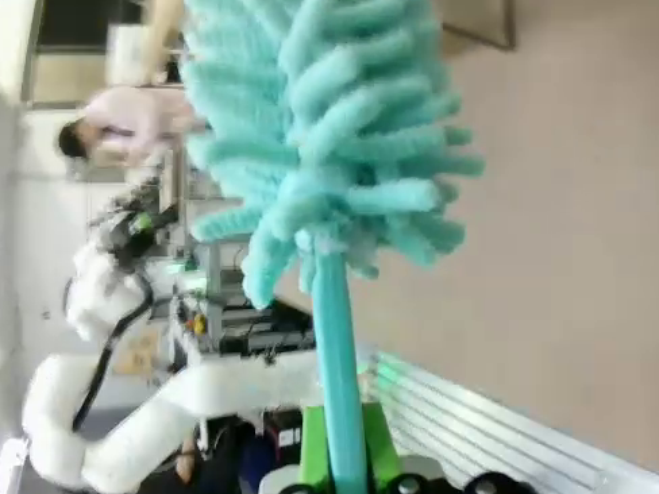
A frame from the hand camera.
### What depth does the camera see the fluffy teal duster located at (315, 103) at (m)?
Approx. 0.116 metres

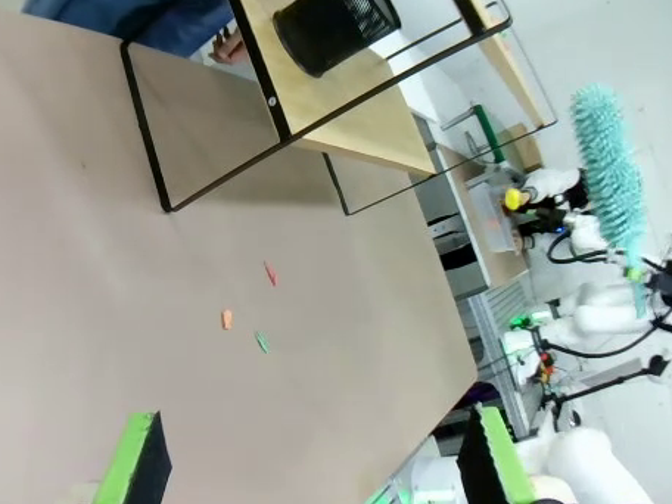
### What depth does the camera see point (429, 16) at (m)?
Approx. 3.021 metres

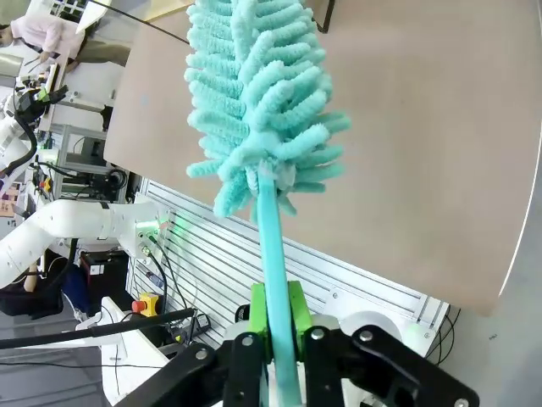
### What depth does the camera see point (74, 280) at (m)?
Approx. 1.978 metres

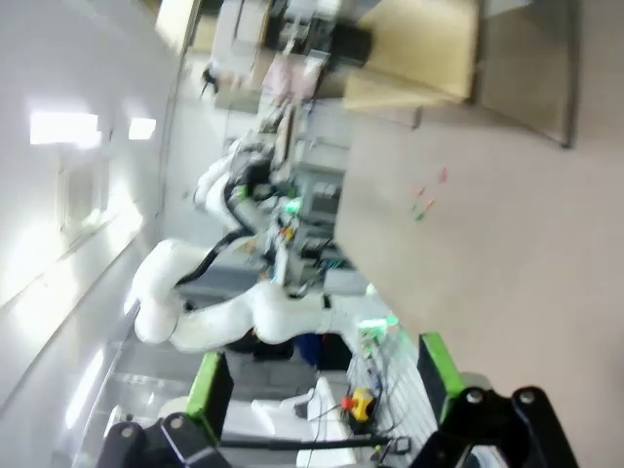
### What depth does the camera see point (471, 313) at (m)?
Approx. 0.533 metres

